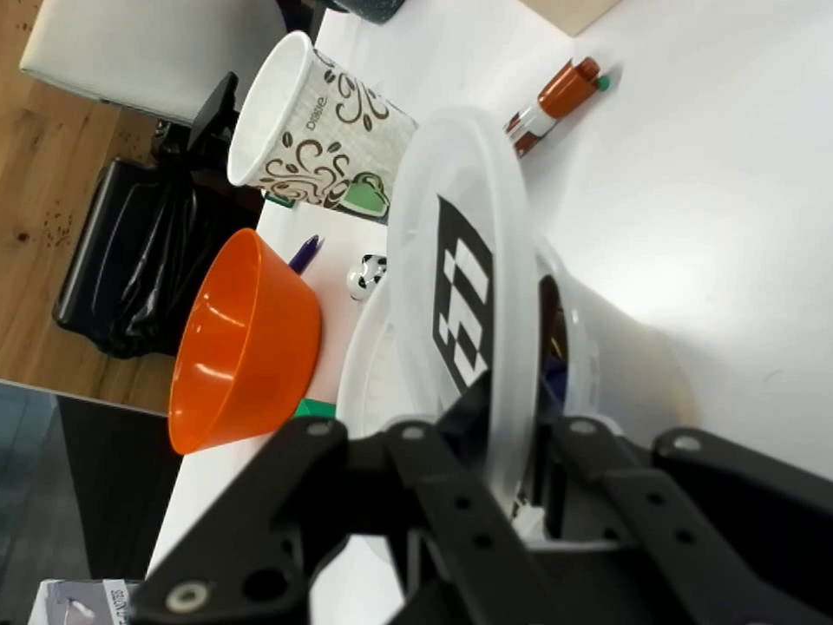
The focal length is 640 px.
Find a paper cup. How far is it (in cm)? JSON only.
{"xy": [320, 133], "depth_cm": 32.8}
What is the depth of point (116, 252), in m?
1.700
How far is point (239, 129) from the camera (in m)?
0.390
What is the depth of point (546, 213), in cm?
30.1
